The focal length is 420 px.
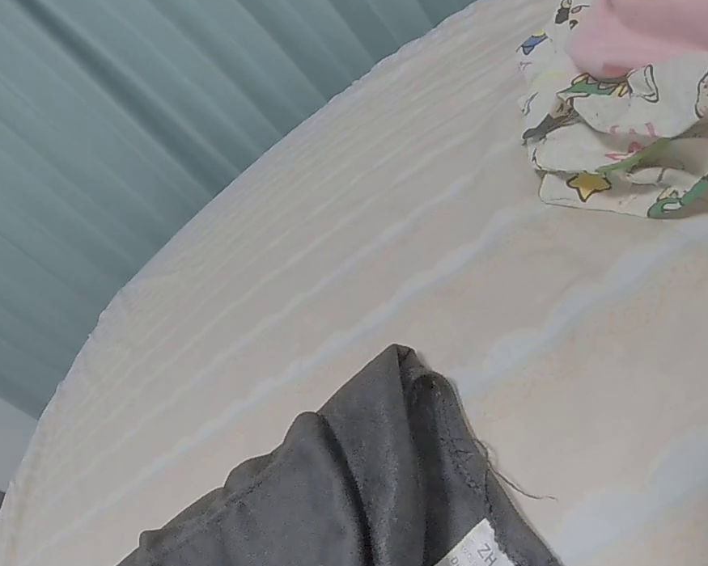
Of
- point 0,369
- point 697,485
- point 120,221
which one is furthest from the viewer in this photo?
point 0,369

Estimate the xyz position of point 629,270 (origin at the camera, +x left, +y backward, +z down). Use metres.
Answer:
(-0.102, -0.143, -0.010)

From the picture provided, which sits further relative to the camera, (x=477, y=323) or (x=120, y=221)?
(x=120, y=221)

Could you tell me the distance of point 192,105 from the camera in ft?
4.400

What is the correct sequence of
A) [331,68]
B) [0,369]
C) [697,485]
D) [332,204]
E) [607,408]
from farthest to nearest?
[0,369], [331,68], [332,204], [607,408], [697,485]

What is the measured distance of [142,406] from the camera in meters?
0.391

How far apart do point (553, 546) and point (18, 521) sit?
762 millimetres

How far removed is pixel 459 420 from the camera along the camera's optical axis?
14.3cm

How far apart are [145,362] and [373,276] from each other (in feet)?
1.215

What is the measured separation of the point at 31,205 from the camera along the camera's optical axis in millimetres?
1448

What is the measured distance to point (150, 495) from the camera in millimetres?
258

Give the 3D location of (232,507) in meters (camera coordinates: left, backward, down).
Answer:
(0.057, -0.169, 0.100)

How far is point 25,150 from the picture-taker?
1.335 meters

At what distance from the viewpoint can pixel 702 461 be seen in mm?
81

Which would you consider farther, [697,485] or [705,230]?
[705,230]

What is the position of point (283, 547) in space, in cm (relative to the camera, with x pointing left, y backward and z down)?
(2.8, -13.6, 9.8)

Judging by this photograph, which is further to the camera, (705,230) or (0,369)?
(0,369)

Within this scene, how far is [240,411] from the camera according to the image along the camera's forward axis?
0.254m

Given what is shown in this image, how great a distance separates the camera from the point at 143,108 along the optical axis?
4.344 ft

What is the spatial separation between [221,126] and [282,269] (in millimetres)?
1193

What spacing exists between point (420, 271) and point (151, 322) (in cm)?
52.3

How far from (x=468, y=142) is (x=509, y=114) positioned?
0.123 feet

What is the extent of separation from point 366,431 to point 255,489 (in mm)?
63
